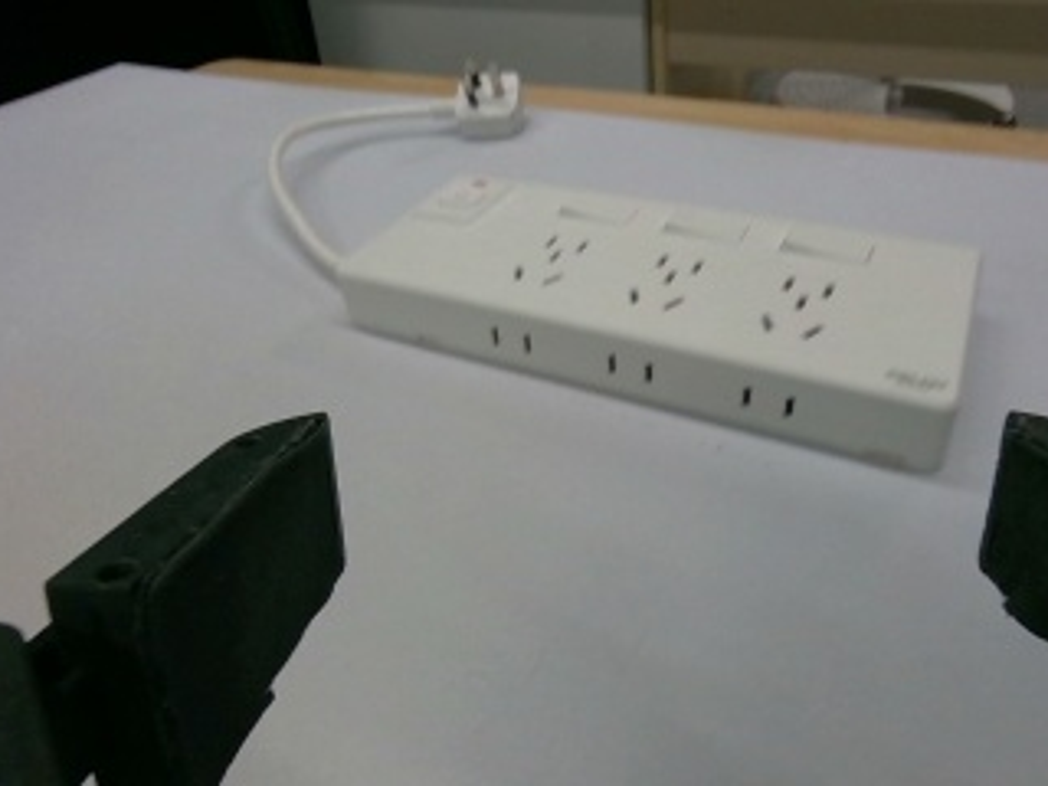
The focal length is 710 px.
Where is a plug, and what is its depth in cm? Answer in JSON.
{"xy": [489, 116], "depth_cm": 39.5}
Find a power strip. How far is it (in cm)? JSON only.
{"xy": [774, 325], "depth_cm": 21.2}
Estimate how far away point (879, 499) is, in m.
0.192
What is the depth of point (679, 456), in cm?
20.9
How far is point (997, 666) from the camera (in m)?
0.154
